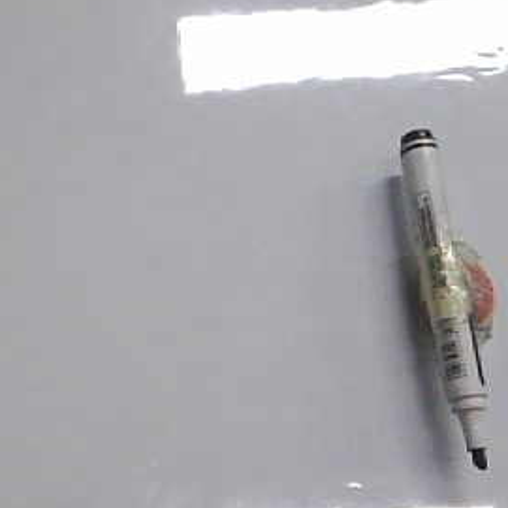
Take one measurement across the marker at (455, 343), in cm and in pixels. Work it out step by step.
Physical span ≈ 13.7 cm
Opposite edges: (417, 130), (478, 467)
Span in the image = √((478 − 417)² + (467 − 130)²) = 342 px
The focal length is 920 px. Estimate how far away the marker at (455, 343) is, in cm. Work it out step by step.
Depth = focal length × physical span ÷ span in the image = 920 × 13.7 ÷ 342 = 36.9 cm
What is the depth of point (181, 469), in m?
0.354
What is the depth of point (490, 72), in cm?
40.8
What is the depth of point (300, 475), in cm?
35.6
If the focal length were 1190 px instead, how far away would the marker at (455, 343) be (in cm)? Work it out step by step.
Depth = focal length × physical span ÷ span in the image = 1190 × 13.7 ÷ 342 = 47.7 cm
